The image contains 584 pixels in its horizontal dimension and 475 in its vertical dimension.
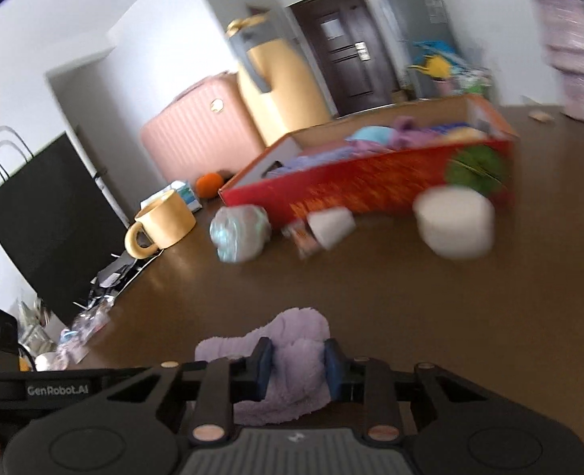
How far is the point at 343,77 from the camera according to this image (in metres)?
4.212

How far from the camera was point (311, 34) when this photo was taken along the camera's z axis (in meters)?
3.929

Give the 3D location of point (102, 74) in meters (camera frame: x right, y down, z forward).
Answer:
(-2.418, -2.201, 2.858)

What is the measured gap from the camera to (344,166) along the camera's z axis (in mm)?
276

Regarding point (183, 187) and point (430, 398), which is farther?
point (183, 187)

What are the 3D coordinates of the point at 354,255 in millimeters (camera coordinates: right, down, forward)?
(56, 16, 266)

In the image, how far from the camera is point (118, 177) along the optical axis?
12.657 feet

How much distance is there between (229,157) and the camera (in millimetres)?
644

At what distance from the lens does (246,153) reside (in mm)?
629

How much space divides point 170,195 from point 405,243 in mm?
436

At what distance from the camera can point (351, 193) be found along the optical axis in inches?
11.50

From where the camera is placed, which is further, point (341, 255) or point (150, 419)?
point (341, 255)

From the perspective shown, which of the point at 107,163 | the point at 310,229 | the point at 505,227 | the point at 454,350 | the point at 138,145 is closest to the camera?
the point at 454,350

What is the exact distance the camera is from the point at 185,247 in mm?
469

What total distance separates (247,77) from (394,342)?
1.626 ft

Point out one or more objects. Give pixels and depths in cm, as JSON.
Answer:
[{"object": "red box", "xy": [377, 178], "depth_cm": 27.1}, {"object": "white wedge", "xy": [331, 226], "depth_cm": 29.4}, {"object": "yellow mug", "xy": [164, 223], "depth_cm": 49.0}, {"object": "white round puff", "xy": [452, 223], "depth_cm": 20.1}, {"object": "pale green wrapped ball", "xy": [239, 235], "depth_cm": 30.8}]

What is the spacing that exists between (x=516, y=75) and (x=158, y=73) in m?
3.236

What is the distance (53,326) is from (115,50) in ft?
11.970
